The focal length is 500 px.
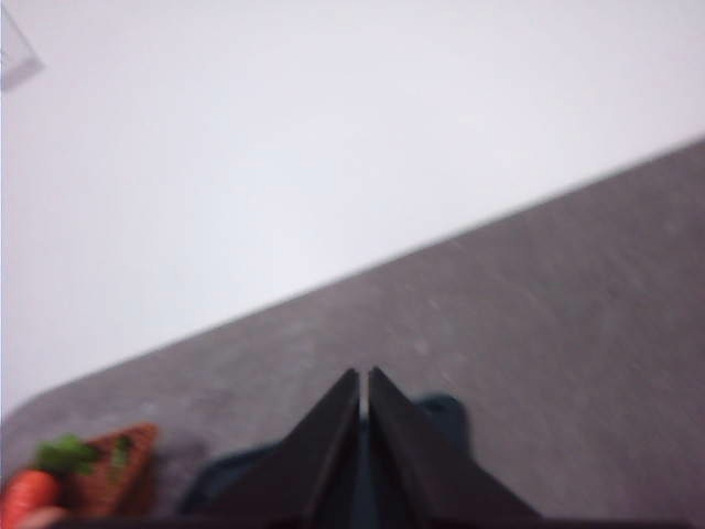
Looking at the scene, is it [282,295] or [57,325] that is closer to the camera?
[282,295]

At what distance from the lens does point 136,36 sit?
69.7 centimetres

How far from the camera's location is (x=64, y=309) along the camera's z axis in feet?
2.925

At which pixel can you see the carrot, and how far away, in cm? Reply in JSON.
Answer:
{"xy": [28, 495], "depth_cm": 47.2}

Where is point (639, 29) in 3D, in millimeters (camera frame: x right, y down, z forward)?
(345, -290, 617)

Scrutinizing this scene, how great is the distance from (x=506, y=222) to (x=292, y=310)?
1.157 feet

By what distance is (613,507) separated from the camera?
0.930ft

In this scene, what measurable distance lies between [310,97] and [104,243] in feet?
1.403

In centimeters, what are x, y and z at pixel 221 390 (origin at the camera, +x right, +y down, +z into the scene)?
(-17.8, 16.4, 63.8)

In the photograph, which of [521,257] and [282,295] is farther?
[282,295]

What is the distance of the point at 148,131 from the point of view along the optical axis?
2.453 ft

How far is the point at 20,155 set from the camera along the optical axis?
78.4cm

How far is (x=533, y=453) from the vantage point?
34.1 centimetres

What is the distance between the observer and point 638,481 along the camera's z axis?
291 mm

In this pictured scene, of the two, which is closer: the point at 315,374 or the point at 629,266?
the point at 629,266

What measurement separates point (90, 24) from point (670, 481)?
82.9 cm

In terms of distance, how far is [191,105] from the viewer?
28.54 inches

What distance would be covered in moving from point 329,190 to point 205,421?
1.202ft
